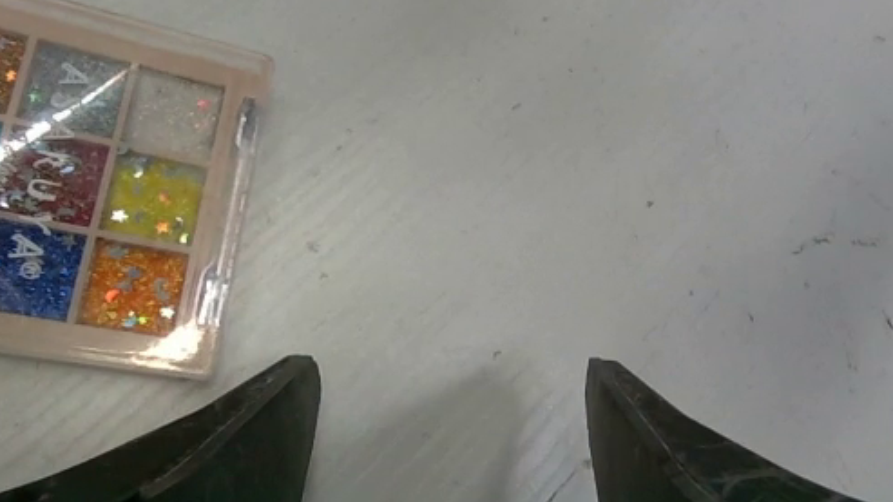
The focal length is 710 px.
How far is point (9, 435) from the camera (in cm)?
13.1
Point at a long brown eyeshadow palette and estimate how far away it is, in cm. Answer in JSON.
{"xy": [82, 138], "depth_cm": 14.5}
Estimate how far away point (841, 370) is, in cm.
20.7
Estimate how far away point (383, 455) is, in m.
0.155
